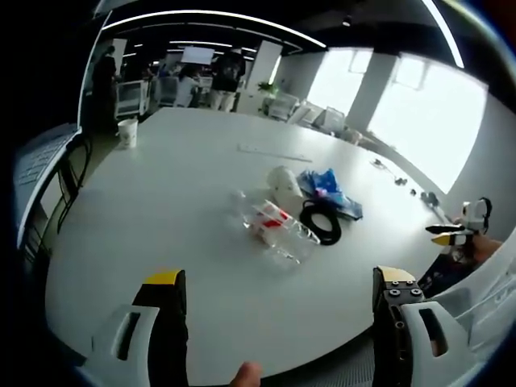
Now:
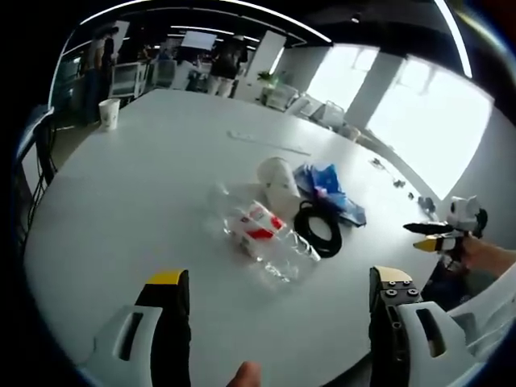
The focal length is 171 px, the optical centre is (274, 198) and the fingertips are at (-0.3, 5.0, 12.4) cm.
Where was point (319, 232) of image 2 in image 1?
[321, 225]
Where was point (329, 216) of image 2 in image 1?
[329, 212]
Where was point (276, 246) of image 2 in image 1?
[284, 232]
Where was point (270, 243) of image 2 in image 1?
[280, 230]
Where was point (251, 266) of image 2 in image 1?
[265, 252]
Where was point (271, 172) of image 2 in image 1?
[278, 179]
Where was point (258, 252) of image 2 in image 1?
[272, 240]
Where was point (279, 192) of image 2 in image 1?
[285, 193]
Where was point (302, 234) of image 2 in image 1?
[306, 224]
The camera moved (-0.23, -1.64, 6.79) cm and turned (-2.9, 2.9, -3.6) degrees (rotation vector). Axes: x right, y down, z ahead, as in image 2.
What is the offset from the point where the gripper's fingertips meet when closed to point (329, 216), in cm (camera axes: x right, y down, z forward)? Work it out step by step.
In image 1: (329, 212)
Lens distortion: small
With the camera's turn undone = (329, 212) rotated by (2.9, -2.9, 3.6) degrees = (319, 206)
Parallax in x = 319 - 329 = -10 px
Pixels from centre = 319 - 274 = 45 px
Depth = (focal length * move right - pixels from centre * move ahead) / parallax = (171 * (-0.23) - 45 * 6.79) / (-10) = (-39.33 - 305.55) / (-10) = -344.88 / (-10) = 34.5 cm
Right of the camera ≈ 11.5 cm
Down from the camera ≈ 3.8 cm
From the fingertips = (right, down, depth) - fingertips = (11.5, 3.8, 34.5) - (-0.3, 5.0, 12.4) = (11.8, -1.2, 22.1) cm
If I closed now, would that point be between the fingertips? no
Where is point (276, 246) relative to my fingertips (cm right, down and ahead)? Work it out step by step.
In image 1: (284, 232)
Lens distortion: small
With the camera's turn undone = (284, 232) rotated by (2.9, -2.9, 3.6) degrees = (273, 223)
Parallax in y = 223 - 246 = -23 px
Pixels from centre = 223 - 198 = 25 px
Depth = (focal length * move down - pixels from centre * move ahead) / parallax = (171 * (-1.64) - 25 * 6.79) / (-23) = (-280.44 - 169.75) / (-23) = -450.19 / (-23) = 19.6 cm
Right of the camera = (x - centre x) * depth / focal length = (276 - 274) * 19.6 / 171 = 0.2 cm
Down from the camera = (y - centre y) * depth / focal length = (246 - 198) * 19.6 / 171 = 5.5 cm
From the fingertips = (right, down, depth) - fingertips = (0.2, 5.5, 19.6) - (-0.3, 5.0, 12.4) = (0.5, 0.5, 7.2) cm
If I closed now, would that point be between the fingertips? no
